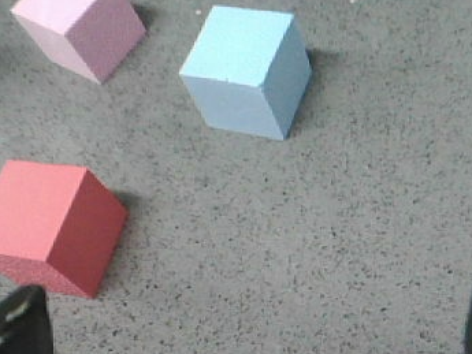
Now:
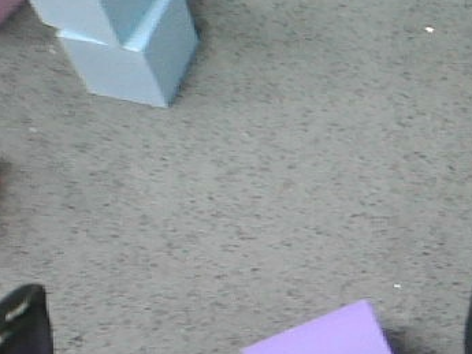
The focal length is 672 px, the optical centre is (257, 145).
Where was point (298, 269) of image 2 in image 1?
[430, 310]
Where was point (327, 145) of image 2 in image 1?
[454, 178]
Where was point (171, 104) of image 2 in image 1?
[289, 137]
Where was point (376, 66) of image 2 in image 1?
out of view
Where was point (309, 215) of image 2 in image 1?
[438, 252]
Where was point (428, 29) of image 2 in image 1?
out of view
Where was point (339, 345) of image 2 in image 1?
out of view
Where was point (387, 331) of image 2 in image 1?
out of view
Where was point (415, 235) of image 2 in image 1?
out of view
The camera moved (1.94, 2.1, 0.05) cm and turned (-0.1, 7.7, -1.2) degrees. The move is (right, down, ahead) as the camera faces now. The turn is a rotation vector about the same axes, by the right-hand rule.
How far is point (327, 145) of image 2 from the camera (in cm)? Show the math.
Match in image 1: (454, 178)
Lens distortion: small
Without the rotation = (454, 178) rotated by (0.1, -7.7, 1.2) degrees = (358, 179)
Disparity in y = 179 - 145 = 34 px
Pixels from centre = 179 - 145 = 34 px
Depth = (focal length * move down - pixels from centre * move ahead) / disparity = (672 * 2.1 - 34 * 0.05) / 34 = (1411.2 - 1.7) / 34 = 1409.5 / 34 = 41.5 cm
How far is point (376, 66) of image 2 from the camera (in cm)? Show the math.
Match in image 1: out of view, so can't triangulate
Depth by eye ~ 44.9 cm
